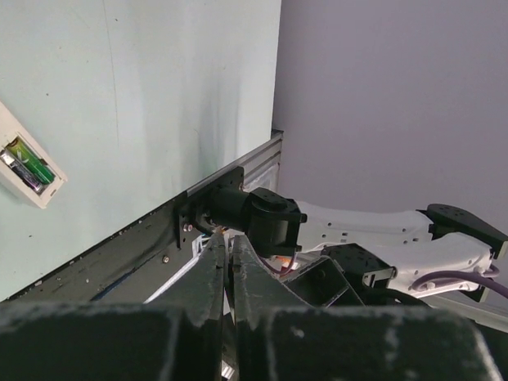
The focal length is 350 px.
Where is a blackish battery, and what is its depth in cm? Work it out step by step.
Position in the image: (18, 168)
Edges: (1, 151), (41, 191)
Size in pixels = √((41 - 1)² + (191 - 151)²) = 57 px
True size ≈ 4.2 cm
Distance from the camera = focal length × true size / size in pixels = 350 × 4.2 / 57 = 25.8 cm
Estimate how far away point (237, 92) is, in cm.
57.6
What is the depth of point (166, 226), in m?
0.479
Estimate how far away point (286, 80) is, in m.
0.760
